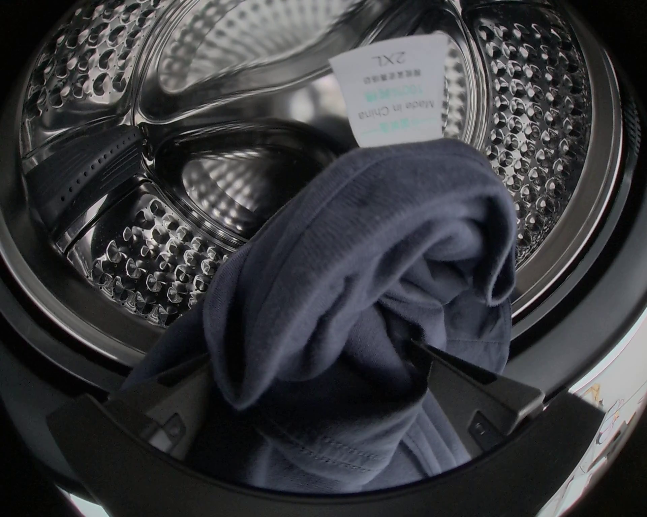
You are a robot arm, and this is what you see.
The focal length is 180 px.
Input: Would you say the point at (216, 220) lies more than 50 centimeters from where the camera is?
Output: no
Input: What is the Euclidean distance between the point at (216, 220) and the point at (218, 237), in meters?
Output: 0.027
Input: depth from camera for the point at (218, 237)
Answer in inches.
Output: 9.3
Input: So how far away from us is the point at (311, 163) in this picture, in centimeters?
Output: 21.1
